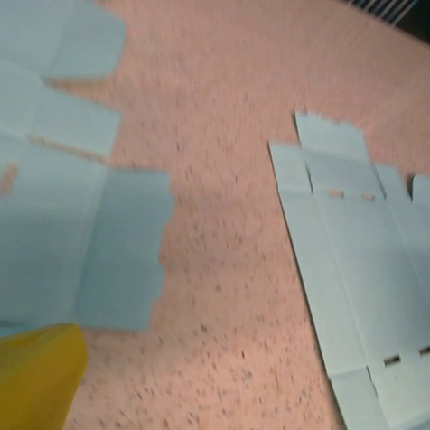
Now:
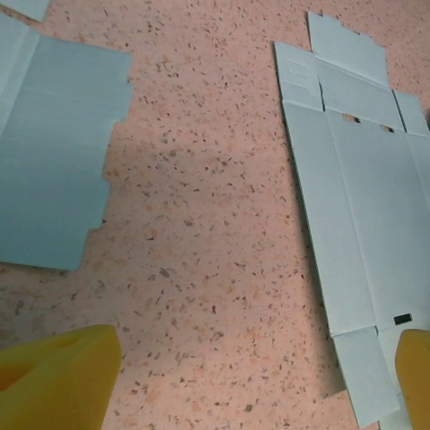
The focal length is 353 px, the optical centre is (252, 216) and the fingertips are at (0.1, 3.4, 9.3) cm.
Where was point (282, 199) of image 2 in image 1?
[288, 262]
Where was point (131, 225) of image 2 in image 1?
[178, 294]
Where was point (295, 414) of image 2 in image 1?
out of view
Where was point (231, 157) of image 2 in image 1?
[245, 234]
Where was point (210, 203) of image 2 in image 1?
[232, 271]
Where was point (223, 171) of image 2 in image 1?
[240, 245]
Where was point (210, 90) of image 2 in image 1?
[225, 185]
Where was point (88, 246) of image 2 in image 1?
[152, 312]
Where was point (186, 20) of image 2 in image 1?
[203, 136]
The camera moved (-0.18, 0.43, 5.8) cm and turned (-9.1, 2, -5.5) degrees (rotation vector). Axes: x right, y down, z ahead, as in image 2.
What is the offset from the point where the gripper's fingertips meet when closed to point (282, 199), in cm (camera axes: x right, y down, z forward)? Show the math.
Match in image 1: (288, 262)
Lens distortion: small
Corrected for the turn = (288, 262) rotated by (9.1, -2, 5.5) degrees = (273, 208)
Disparity in x = 273 − 282 = -9 px, too small to triangulate
Depth ≈ 20.6 cm
Right of the camera = (x − centre x) × depth / focal length = (282 − 252) × 20.6 / 353 = 1.8 cm
Down from the camera = (y − centre y) × depth / focal length = (199 − 216) × 20.6 / 353 = -1.0 cm
From the fingertips = (right, down, depth) − fingertips = (1.8, -1.0, 20.6) − (0.1, 3.4, 9.3) = (1.7, -4.4, 11.3) cm
Between the fingers? no
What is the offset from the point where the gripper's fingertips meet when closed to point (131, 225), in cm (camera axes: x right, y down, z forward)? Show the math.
Match in image 1: (178, 294)
Lens distortion: small
Corrected for the turn = (178, 294) rotated by (9.1, -2, 5.5) degrees = (162, 229)
Disparity in x = 162 − 131 = 31 px
Pixels from centre = 162 − 252 = -90 px
Depth = (focal length × move right − pixels from centre × move ahead) / disparity = (353 × (-0.18) − (-90) × 5.8) / 31 = (-63.54 − (-522)) / 31 = 458.46 / 31 = 14.8 cm
Right of the camera = (x − centre x) × depth / focal length = (131 − 252) × 14.8 / 353 = -5.1 cm
Down from the camera = (y − centre y) × depth / focal length = (225 − 216) × 14.8 / 353 = 0.4 cm
From the fingertips = (right, down, depth) − fingertips = (-5.1, 0.4, 14.8) − (0.1, 3.4, 9.3) = (-5.2, -3.0, 5.5) cm
Between the fingers? no
